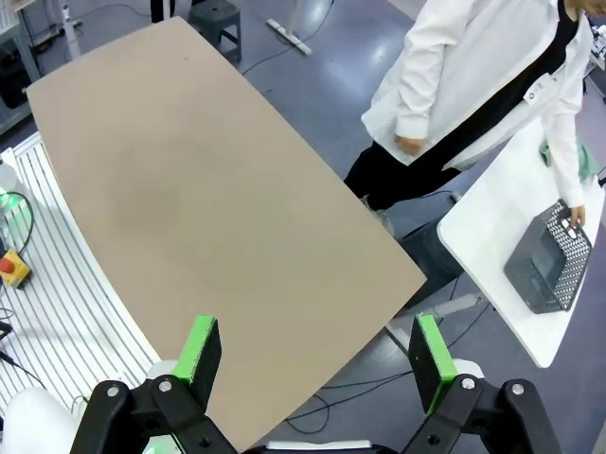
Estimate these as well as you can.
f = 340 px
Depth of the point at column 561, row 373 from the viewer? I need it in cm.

184.6

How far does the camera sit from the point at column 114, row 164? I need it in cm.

74.7

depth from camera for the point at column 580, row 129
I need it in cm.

327.9

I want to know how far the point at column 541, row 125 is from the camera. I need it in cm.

129.8

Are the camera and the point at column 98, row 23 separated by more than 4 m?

no

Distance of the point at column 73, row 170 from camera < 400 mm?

no

